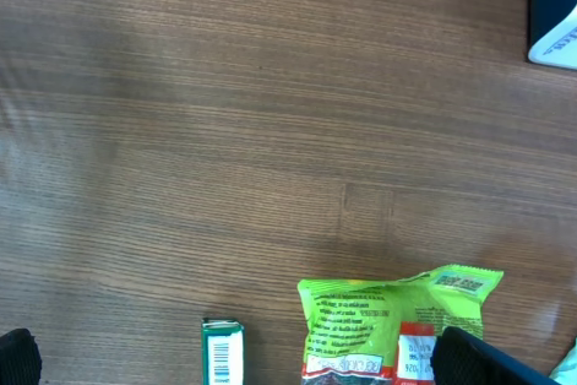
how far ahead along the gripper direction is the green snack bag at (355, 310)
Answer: 11.8 cm.
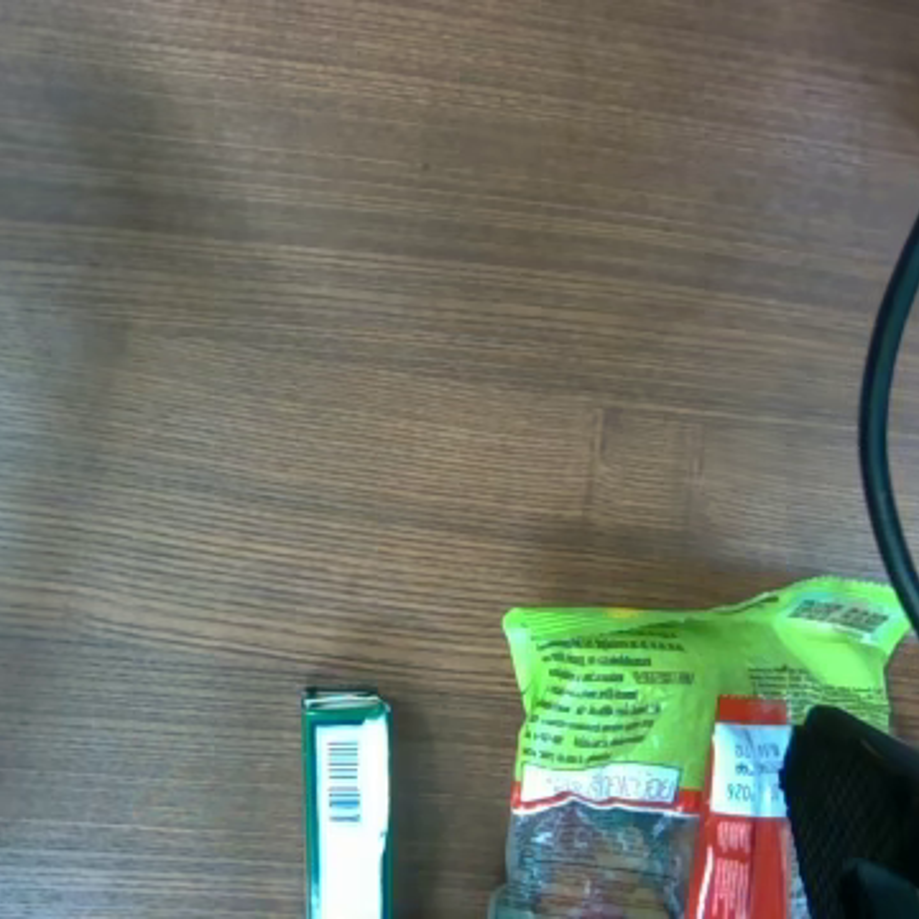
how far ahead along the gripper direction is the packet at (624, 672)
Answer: 11.8 cm.
